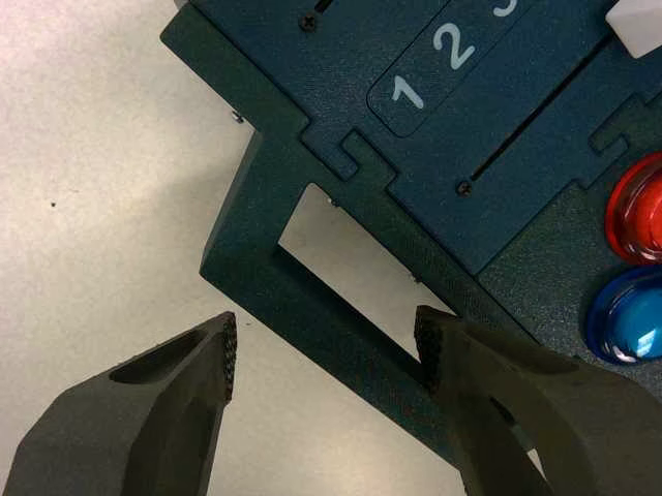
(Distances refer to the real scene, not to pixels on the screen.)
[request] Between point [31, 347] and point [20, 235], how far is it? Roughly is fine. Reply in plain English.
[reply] Point [20, 235] and point [31, 347] are 53 millimeters apart.
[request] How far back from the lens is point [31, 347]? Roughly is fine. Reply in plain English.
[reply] Point [31, 347] sits 188 millimeters from the camera.
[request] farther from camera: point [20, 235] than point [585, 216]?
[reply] yep
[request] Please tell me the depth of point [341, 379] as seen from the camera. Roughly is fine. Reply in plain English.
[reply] The scene depth at point [341, 379] is 129 millimeters.
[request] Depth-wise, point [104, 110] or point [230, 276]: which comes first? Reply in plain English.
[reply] Of point [104, 110] and point [230, 276], the shallower in depth is point [230, 276].
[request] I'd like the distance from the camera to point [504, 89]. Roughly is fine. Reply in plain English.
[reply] Relative to the camera, point [504, 89] sits at a depth of 113 millimeters.
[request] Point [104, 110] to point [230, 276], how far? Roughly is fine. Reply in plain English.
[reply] The vector from point [104, 110] to point [230, 276] has a length of 98 millimeters.
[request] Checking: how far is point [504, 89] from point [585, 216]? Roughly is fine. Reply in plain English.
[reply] Measured in 3D, the distance from point [504, 89] to point [585, 216] is 44 millimeters.
